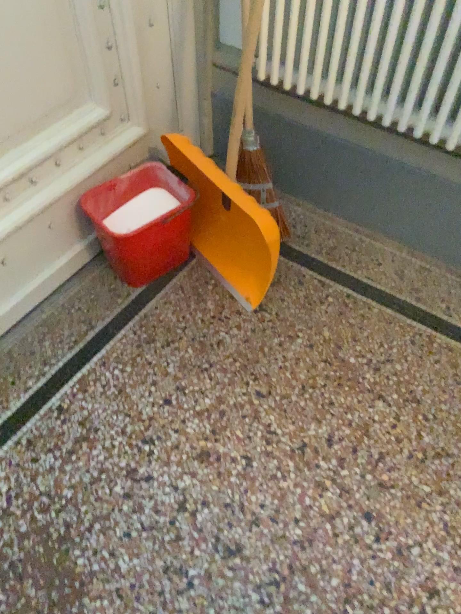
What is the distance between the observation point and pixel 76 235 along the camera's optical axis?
160 cm

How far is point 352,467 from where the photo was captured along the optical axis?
127 centimetres

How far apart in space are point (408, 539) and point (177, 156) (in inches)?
49.1

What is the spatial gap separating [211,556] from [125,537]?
21cm

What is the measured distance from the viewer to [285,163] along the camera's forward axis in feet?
5.91

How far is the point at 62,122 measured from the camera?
1.36 m

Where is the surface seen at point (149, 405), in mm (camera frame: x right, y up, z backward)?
(-218, -284, -1378)

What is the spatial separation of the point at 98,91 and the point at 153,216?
1.26 feet

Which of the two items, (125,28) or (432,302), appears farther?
(432,302)

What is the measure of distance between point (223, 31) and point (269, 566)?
1.58 meters

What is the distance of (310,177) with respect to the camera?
178 cm

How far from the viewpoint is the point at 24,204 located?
136cm

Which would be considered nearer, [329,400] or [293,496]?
[293,496]

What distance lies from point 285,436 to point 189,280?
0.60 m

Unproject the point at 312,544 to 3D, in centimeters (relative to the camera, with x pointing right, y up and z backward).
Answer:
(19, -56, -116)

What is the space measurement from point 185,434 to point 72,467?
292mm

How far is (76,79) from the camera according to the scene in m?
1.35

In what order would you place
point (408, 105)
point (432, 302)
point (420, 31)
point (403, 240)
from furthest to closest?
point (403, 240) → point (432, 302) → point (408, 105) → point (420, 31)

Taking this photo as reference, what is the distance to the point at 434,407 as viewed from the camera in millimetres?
1361

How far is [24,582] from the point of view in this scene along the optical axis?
1.12 meters

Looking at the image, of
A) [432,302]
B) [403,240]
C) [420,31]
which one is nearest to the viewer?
[420,31]

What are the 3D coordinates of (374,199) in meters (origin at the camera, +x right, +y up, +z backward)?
(0.48, 0.34, -1.68)

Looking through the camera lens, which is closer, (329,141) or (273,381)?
(273,381)
